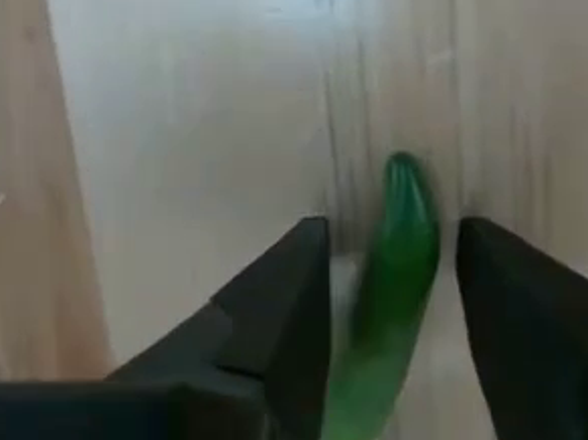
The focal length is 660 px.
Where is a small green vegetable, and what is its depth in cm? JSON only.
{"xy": [366, 376], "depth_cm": 11.1}
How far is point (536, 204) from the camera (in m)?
0.103
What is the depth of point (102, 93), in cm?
10.9
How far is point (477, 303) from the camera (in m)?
0.095
